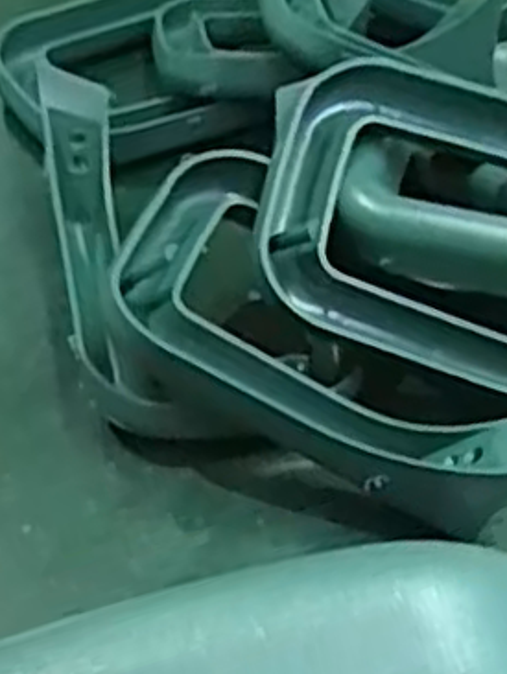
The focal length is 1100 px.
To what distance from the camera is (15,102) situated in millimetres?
556

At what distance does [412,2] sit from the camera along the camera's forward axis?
0.547m

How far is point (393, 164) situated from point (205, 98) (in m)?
0.117

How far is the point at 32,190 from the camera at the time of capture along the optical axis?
20.06 inches

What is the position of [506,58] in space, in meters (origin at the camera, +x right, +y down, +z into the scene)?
(0.127, -0.140, 0.550)

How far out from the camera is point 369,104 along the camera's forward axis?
0.428 meters

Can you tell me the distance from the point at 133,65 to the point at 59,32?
0.040 metres

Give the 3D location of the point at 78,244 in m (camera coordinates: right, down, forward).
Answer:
(-0.074, -0.039, 0.481)

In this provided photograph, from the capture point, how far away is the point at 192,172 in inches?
16.85

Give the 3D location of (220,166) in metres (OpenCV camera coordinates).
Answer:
(-0.012, -0.065, 0.430)

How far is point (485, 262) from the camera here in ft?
1.298

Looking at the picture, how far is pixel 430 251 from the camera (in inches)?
15.70

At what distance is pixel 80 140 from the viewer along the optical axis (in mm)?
474

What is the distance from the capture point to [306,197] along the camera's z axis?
41.9cm
